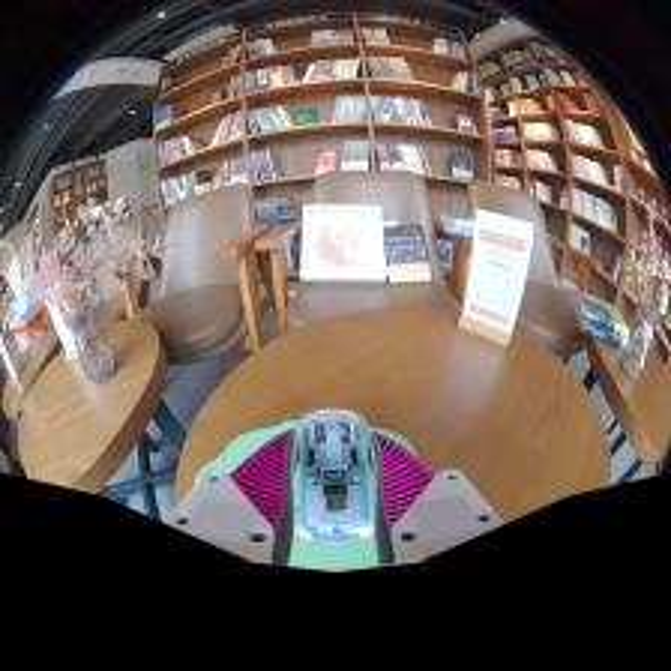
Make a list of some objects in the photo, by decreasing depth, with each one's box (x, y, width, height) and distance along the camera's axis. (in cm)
1. book: [315, 150, 21, 24], 168.6 cm
2. book: [449, 153, 24, 27], 148.8 cm
3. book: [297, 108, 21, 18], 141.9 cm
4. white framed picture: [300, 204, 86, 78], 90.6 cm
5. brown leather chair: [276, 171, 182, 162], 90.4 cm
6. book: [383, 225, 48, 60], 87.9 cm
7. brown leather chair: [135, 186, 135, 176], 83.1 cm
8. brown leather chair: [470, 180, 117, 179], 65.8 cm
9. white sign: [461, 210, 72, 134], 34.4 cm

